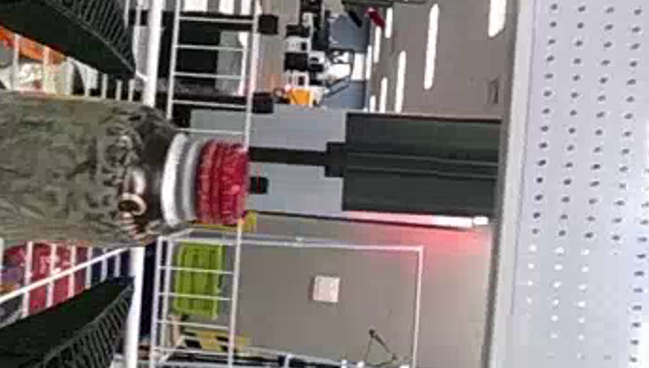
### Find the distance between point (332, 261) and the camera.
It's about 1.99 m away.

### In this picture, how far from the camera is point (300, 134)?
Roughly 2.04 m from the viewpoint.

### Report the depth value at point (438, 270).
2.03 m or so.

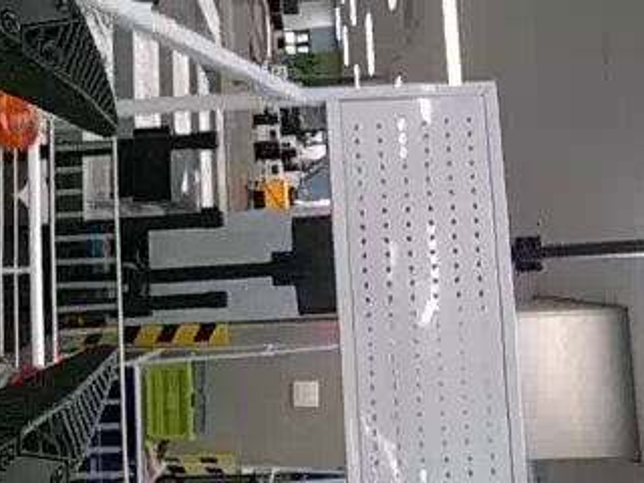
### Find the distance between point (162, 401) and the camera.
It's about 1.72 m away.

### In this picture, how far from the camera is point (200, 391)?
Roughly 1.80 m from the viewpoint.

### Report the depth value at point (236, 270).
1.36 m or so.

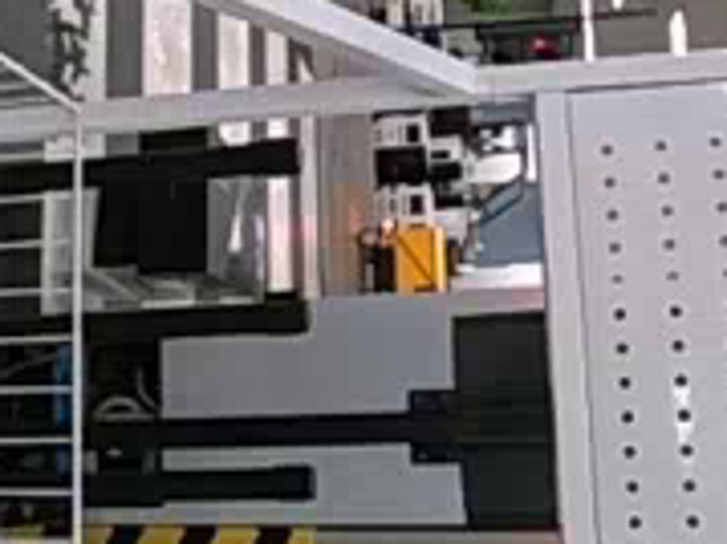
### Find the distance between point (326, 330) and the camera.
It's about 2.14 m away.

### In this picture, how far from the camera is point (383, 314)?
Roughly 2.12 m from the viewpoint.

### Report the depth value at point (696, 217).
0.42 m or so.

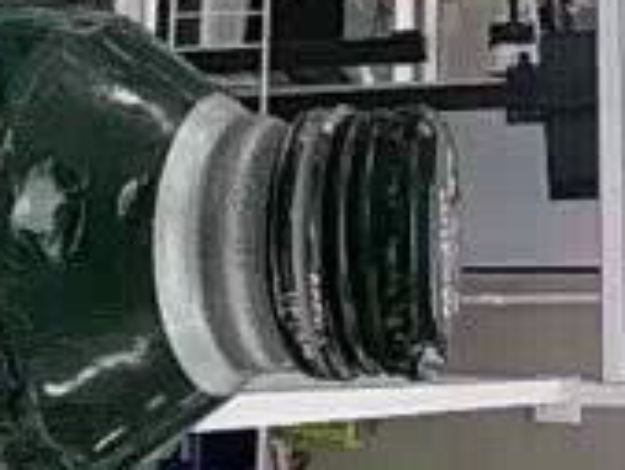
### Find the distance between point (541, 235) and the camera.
It's about 2.15 m away.

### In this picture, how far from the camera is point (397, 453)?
Roughly 2.13 m from the viewpoint.

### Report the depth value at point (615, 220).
0.50 m or so.

